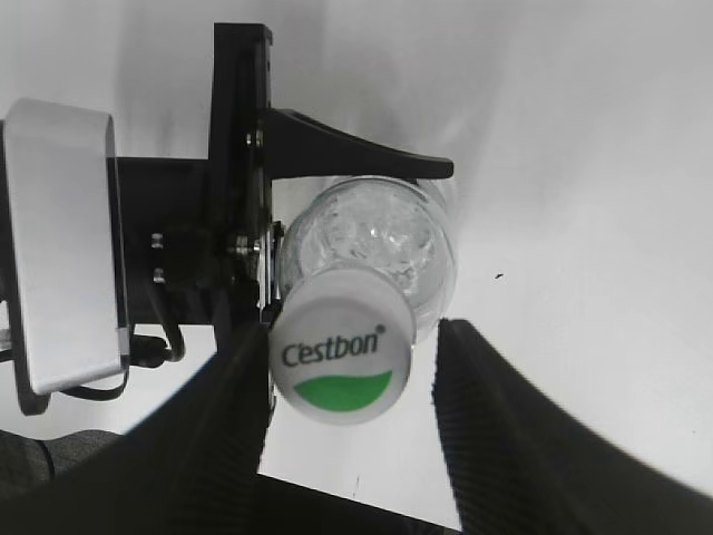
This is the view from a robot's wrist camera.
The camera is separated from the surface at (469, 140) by 27.1cm.
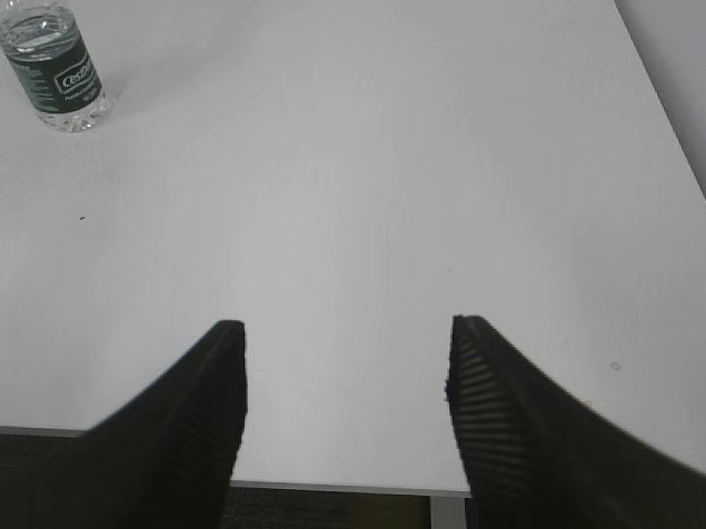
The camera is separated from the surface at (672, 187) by 49.8cm.
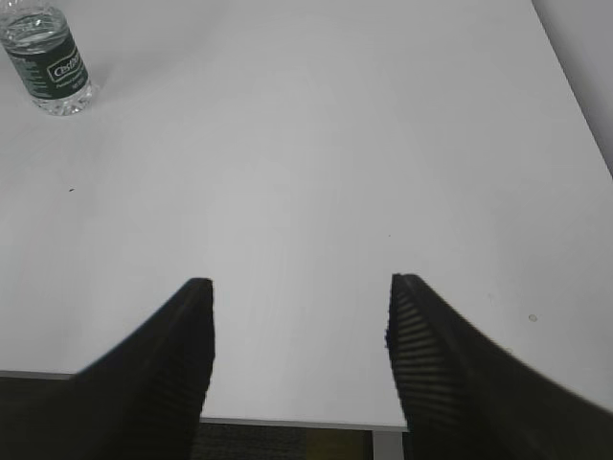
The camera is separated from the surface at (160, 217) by 43.9cm.
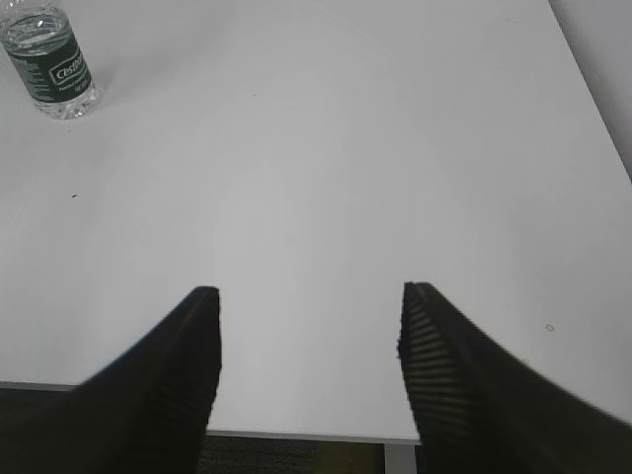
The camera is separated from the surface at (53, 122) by 51.4cm.
